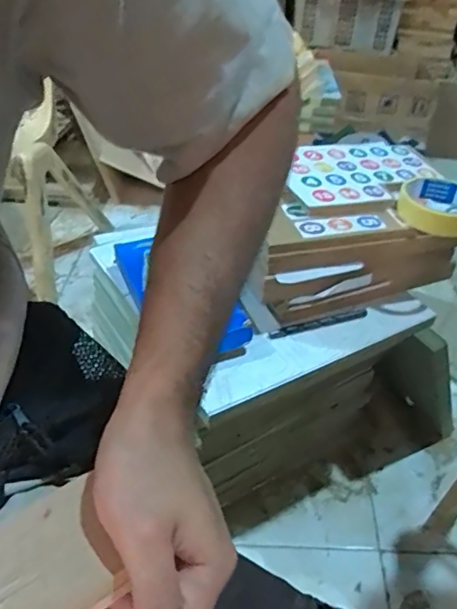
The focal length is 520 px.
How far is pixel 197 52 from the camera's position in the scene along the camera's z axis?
0.768 feet

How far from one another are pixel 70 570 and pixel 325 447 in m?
0.628

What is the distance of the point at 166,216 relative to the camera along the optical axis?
0.322 metres

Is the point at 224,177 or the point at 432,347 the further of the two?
the point at 432,347

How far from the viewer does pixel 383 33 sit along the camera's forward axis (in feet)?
5.332

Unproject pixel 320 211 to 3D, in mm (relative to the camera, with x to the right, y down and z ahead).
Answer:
(99, -98, 544)

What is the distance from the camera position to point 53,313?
39.1 cm

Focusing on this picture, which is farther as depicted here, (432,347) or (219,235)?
(432,347)

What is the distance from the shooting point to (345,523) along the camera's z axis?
2.426ft

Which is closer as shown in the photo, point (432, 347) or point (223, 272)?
point (223, 272)

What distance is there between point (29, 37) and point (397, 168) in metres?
0.520

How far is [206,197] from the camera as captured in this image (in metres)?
0.289

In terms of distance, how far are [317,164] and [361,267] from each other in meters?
0.152

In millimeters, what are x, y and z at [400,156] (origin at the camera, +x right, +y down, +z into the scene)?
(223, -190, 656)

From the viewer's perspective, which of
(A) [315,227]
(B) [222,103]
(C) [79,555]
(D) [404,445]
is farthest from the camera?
(D) [404,445]

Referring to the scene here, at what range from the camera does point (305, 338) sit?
1.798 feet

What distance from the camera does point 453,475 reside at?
794mm

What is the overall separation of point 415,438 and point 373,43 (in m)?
1.328

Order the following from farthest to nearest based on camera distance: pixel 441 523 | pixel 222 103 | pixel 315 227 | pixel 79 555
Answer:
pixel 441 523 → pixel 315 227 → pixel 222 103 → pixel 79 555

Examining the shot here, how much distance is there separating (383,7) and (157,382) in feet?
5.575

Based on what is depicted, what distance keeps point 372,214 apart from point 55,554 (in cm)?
44.1

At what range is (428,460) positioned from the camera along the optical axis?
2.683 ft

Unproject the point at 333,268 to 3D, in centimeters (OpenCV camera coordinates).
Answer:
(11.0, -3.7, 52.7)
